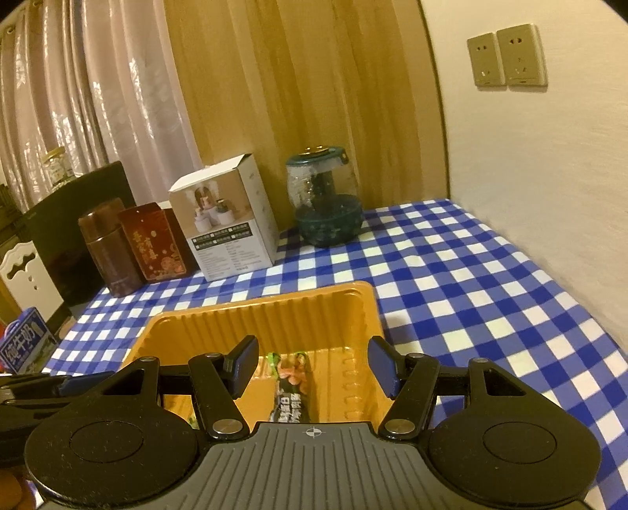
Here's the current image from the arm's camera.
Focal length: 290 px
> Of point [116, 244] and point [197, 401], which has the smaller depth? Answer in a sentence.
Weighing point [116, 244] against point [197, 401] for camera distance, the nearer is point [197, 401].
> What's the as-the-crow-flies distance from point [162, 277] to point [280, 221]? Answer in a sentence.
From point [162, 277] to point [280, 221] it is 27.3 centimeters.
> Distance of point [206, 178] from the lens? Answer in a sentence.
Point [206, 178] sits 42.0 centimeters from the camera.
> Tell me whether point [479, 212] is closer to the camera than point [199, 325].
no
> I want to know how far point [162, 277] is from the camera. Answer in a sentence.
The z-distance from the camera to point [162, 277] is 54.6 centimeters.
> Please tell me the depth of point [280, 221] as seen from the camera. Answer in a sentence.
The distance from the camera to point [280, 221] is 60.7 centimeters.
